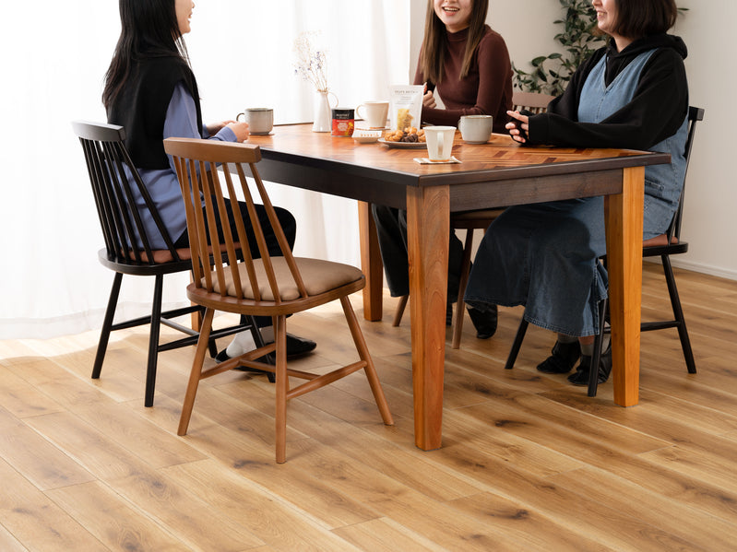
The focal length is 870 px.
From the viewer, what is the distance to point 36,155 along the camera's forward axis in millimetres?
3179

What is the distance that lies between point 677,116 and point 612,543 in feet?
4.34

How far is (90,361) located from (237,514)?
1.27 m

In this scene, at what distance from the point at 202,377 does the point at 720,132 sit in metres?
3.04

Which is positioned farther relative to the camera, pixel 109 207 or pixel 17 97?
pixel 17 97

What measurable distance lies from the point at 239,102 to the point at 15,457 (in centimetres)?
194

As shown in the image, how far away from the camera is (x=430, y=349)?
2.15 meters

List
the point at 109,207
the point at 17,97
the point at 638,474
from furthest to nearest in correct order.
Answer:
the point at 17,97, the point at 109,207, the point at 638,474

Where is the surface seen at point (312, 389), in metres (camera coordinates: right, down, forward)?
(-0.14, 0.29, 2.19)

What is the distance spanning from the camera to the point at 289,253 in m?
2.10

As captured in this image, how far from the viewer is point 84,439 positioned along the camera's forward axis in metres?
2.28

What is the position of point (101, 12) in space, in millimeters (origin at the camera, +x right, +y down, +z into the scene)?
(-998, -984, 3231)

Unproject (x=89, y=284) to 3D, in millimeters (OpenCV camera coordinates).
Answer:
(-1089, 32, 3374)

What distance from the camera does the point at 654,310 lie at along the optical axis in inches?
141

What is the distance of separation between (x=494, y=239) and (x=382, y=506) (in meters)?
1.05

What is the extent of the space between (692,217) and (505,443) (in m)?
2.58

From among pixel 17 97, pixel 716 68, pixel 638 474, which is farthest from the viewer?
pixel 716 68

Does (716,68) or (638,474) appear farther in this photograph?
(716,68)

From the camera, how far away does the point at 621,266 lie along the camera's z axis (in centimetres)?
238

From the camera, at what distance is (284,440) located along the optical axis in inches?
83.5

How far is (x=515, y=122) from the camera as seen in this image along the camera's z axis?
8.49 ft

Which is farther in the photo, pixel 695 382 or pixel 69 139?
pixel 69 139

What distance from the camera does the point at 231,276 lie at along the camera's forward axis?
225cm
